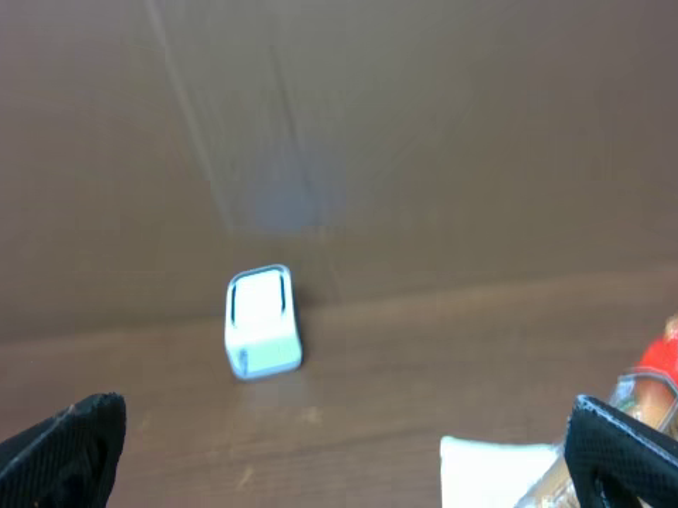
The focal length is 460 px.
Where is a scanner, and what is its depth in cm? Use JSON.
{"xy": [264, 323], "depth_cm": 57.1}
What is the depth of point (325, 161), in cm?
61.5
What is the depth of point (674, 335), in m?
0.309
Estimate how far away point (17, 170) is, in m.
0.712
